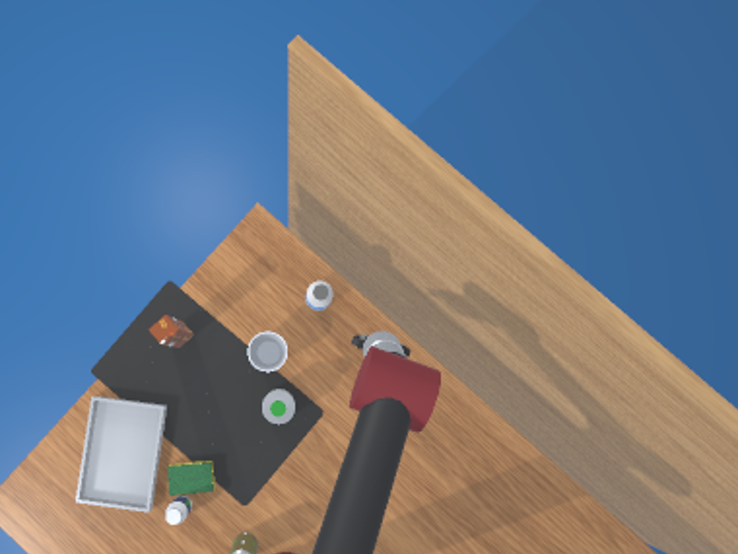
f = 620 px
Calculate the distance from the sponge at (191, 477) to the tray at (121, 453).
0.16m
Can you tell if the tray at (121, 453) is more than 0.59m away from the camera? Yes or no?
yes
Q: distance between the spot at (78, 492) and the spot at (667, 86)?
2.33m
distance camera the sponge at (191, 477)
1.21m
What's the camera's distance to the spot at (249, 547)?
1.14m
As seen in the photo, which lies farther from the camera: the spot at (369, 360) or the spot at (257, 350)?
the spot at (257, 350)
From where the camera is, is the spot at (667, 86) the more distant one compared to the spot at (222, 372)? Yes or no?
yes
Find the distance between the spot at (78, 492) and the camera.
1.17m
